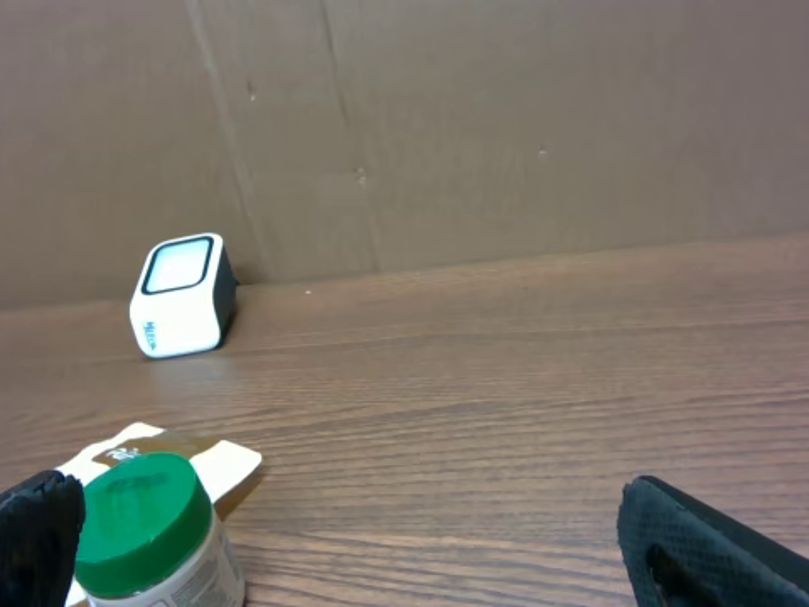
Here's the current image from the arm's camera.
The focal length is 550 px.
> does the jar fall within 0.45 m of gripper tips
Yes
